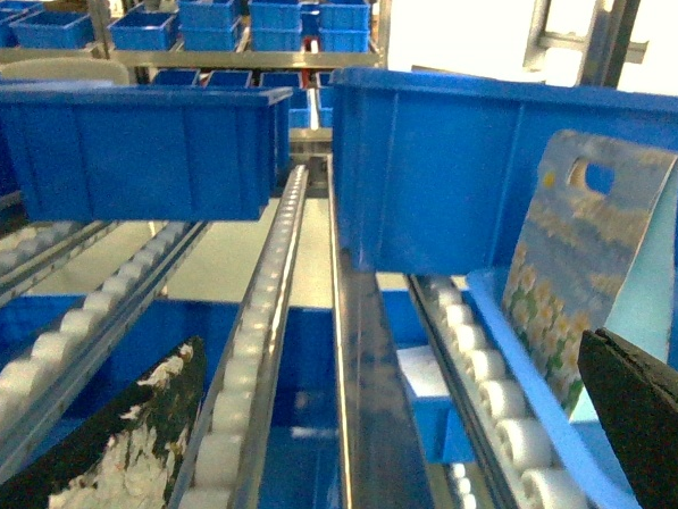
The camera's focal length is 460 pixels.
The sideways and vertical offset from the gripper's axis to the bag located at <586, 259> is 125mm right and 74mm down.
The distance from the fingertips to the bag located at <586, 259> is 210mm.
